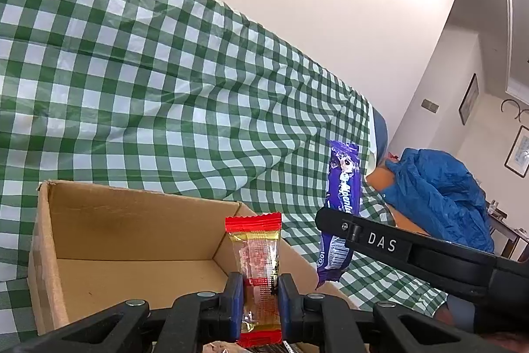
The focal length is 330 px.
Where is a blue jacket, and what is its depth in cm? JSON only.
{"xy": [437, 194], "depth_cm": 110.1}
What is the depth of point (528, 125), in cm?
302.0
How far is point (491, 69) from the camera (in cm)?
288.4
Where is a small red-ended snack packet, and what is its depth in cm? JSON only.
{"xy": [256, 255], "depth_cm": 15.5}
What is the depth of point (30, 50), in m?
0.376
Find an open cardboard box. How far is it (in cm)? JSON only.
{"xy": [96, 242], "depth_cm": 34.1}
